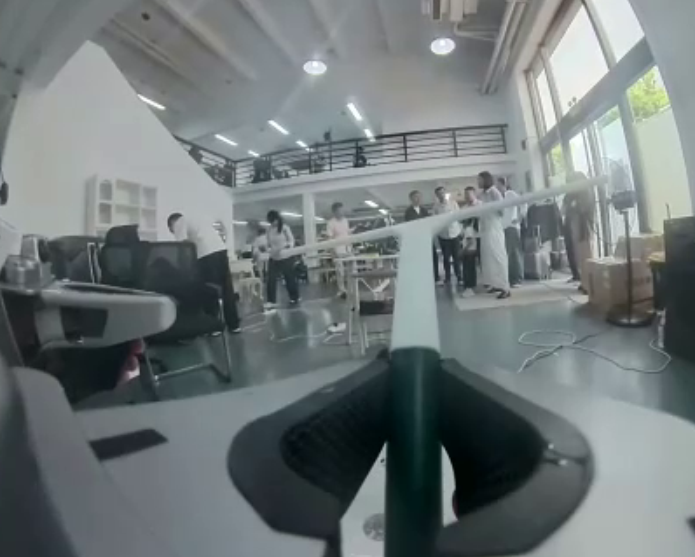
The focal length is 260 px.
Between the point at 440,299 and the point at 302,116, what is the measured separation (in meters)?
6.09

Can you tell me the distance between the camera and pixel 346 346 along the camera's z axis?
2.32 meters

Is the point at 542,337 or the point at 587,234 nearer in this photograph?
the point at 542,337

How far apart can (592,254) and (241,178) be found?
8194 mm

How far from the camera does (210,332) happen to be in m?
1.68

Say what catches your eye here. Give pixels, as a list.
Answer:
- dark green handle (407, 486)
- blade (454, 213)

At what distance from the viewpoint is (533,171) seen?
389.8cm

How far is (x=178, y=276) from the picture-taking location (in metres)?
1.95

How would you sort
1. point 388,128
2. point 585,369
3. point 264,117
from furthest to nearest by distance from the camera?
1. point 264,117
2. point 388,128
3. point 585,369

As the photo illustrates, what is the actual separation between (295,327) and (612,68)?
15.585 feet

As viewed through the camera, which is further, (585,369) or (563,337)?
(563,337)

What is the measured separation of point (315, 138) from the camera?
21.311 ft

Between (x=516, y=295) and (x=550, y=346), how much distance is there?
1595 mm

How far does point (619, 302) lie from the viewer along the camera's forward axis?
160.0cm

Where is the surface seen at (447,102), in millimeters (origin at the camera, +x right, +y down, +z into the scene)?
(2249, -4248, 5096)

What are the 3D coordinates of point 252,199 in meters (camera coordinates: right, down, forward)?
(-2.595, -1.999, 6.921)

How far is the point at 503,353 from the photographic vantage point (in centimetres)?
162.0

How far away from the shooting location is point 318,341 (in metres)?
2.53
